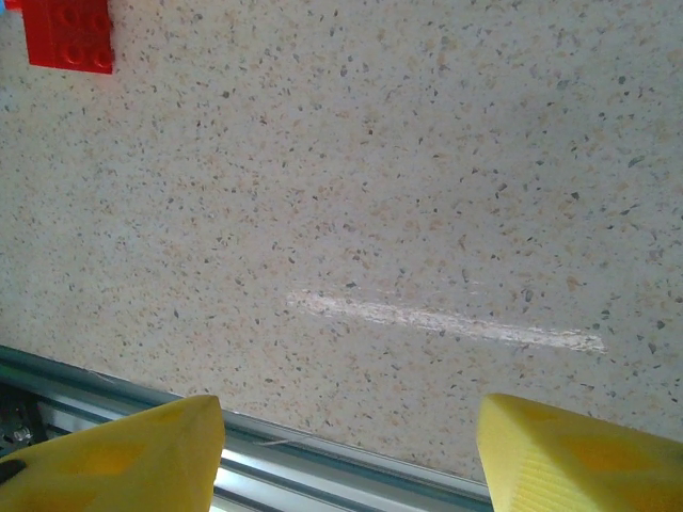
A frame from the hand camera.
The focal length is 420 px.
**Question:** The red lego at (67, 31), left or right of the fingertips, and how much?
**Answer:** left by 0.135 m

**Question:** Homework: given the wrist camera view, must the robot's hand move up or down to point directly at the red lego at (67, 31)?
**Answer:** up

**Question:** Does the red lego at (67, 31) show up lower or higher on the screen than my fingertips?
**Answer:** higher

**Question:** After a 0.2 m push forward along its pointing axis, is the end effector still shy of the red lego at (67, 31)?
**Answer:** no

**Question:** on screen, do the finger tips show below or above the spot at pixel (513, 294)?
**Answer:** below

